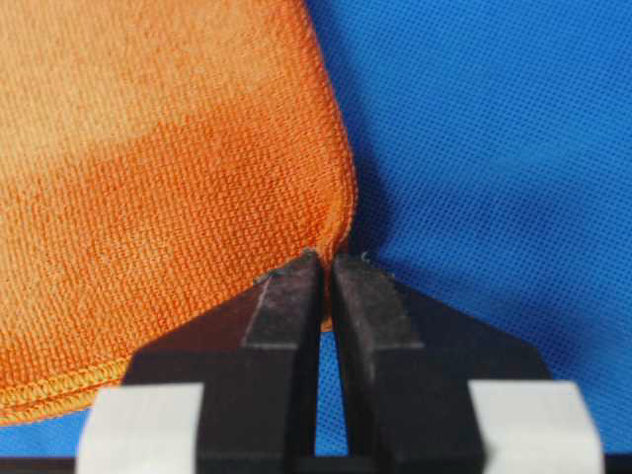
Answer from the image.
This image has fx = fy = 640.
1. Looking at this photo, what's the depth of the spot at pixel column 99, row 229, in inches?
approx. 7.1 in
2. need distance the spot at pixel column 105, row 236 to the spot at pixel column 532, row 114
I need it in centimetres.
approx. 11.9 cm
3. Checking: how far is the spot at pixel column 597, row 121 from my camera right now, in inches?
approx. 6.3 in
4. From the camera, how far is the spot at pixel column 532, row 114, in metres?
approx. 0.162 m
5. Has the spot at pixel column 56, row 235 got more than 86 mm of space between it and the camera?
yes
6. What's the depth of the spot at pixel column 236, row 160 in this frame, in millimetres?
approx. 179 mm
